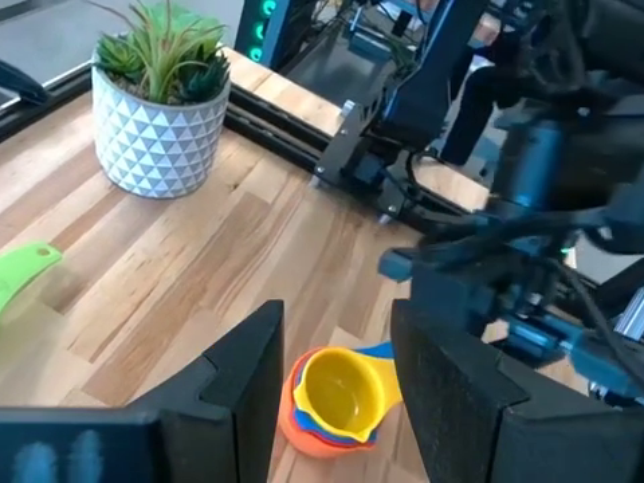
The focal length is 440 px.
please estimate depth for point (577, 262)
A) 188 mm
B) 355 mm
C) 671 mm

C

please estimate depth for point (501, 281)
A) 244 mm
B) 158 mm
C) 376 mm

A

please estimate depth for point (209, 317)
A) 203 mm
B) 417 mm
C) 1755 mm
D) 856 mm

B

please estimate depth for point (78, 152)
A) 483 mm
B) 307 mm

A

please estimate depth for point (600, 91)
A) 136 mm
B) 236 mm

B

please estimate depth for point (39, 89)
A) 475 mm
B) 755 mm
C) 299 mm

A

